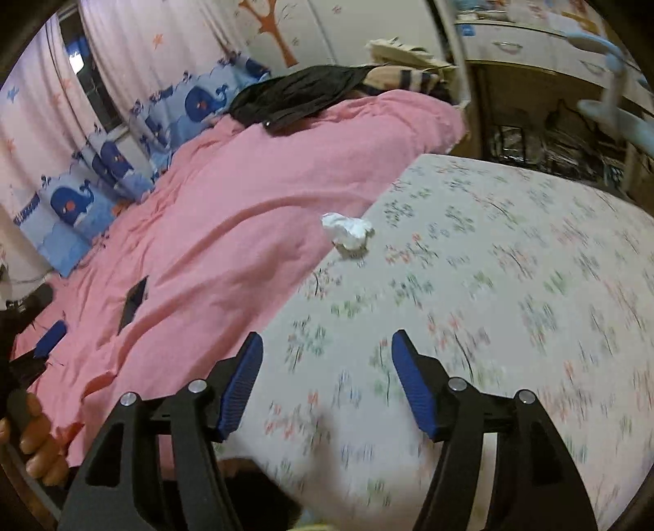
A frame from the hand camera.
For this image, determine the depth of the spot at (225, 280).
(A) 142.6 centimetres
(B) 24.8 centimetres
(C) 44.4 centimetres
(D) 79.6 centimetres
B
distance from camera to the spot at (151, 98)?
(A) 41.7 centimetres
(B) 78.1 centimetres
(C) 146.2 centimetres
B
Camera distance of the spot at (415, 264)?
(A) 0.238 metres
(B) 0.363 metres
A
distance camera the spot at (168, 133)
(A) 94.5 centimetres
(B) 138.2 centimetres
A
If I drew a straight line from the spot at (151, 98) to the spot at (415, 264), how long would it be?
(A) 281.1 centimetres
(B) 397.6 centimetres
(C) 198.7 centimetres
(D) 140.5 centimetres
D
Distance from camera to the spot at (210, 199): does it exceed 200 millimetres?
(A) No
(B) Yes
B
